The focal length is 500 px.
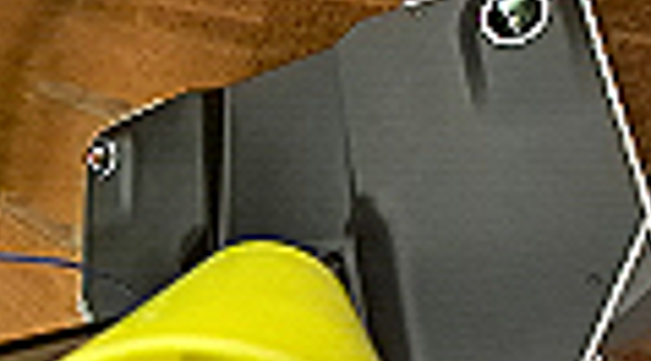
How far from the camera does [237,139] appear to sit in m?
0.604

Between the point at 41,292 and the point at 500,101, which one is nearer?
the point at 500,101

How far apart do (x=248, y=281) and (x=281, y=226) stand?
1.318ft

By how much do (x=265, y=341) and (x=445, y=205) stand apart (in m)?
0.384

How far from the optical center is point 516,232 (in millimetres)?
427

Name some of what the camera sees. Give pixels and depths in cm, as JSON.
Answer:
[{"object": "yellow cup-like vessel", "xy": [227, 347], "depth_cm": 10.0}]

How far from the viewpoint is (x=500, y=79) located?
0.459 meters

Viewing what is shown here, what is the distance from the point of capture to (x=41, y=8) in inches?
46.73

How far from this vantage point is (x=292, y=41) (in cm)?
87.4

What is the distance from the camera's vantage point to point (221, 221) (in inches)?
23.00

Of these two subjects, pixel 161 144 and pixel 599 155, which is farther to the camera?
pixel 161 144

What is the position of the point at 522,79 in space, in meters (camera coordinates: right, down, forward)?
(0.173, -0.090, 0.451)

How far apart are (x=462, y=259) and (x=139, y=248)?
1.286 ft

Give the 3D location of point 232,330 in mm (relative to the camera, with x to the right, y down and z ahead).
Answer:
(-20, 33, 107)

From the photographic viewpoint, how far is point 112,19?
1.077 m

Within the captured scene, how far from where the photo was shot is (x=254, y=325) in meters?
0.113

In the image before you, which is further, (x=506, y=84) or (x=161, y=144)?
(x=161, y=144)

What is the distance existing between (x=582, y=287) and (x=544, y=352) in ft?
0.194
